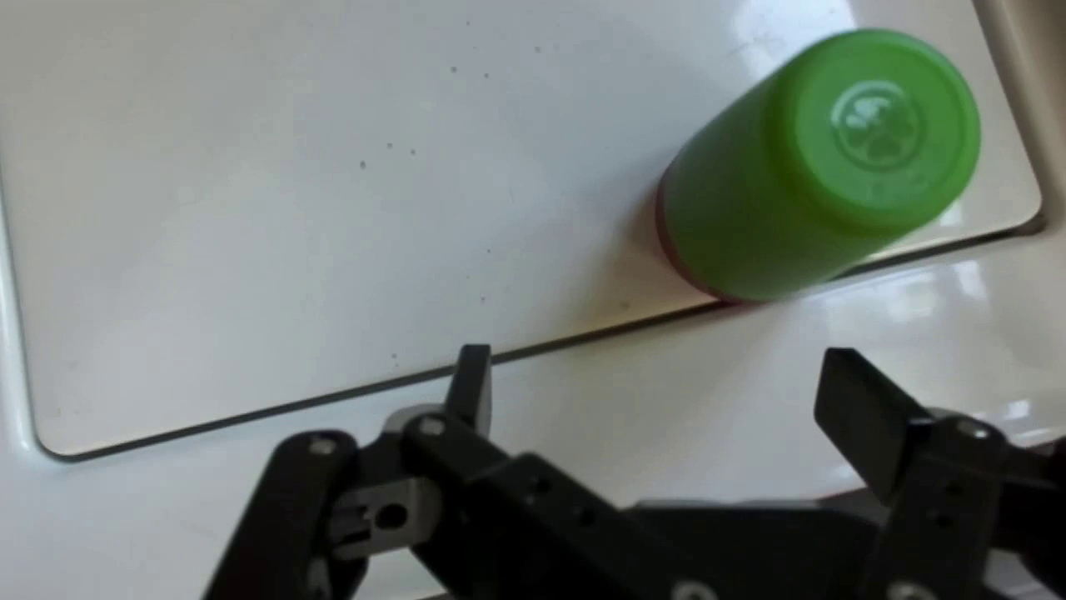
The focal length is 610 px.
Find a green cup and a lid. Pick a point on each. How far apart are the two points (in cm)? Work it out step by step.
Green cup: at (819, 175), depth ~ 15.3 cm
Lid: at (291, 249), depth ~ 25.6 cm
Difference across the image ~ 17.4 cm
Depth difference = 25.6 - 15.3 = 10.3 cm
Total distance = sqrt(difference across the image**2 + depth difference**2) = sqrt(17.4**2 + 10.3**2) = 20.2 cm
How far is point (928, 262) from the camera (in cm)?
25.1
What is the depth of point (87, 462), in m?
0.248
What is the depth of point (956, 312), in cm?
24.8
